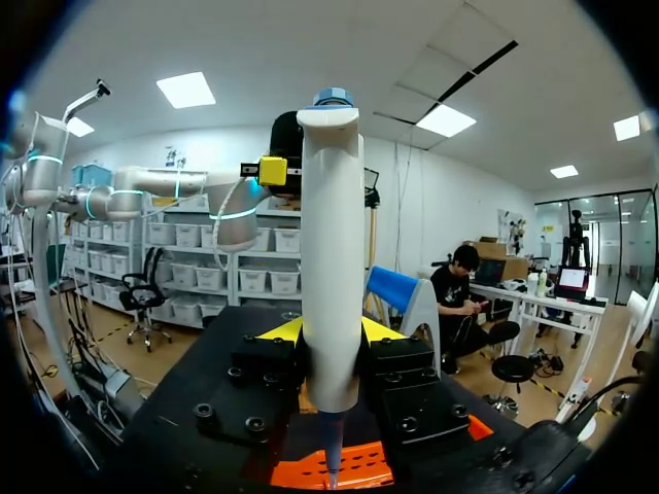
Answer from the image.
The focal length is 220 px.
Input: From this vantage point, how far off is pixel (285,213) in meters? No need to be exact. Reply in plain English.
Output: Relative to the camera, pixel (285,213) sits at a depth of 2.1 metres.
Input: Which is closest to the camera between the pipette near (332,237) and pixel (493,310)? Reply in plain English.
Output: Of the pipette near (332,237) and pixel (493,310), the shallower in depth is the pipette near (332,237).
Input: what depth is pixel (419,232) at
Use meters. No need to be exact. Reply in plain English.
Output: The distance between the lens and pixel (419,232) is 3.0 metres.
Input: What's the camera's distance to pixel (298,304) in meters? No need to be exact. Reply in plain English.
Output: The camera sees pixel (298,304) at a depth of 2.3 metres.
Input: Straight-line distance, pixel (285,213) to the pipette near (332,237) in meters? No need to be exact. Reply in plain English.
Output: A straight line from pixel (285,213) to the pipette near (332,237) would be 2.1 metres long.
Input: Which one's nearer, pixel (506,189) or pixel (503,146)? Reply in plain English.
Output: Of pixel (506,189) and pixel (503,146), the camera is closer to pixel (503,146).
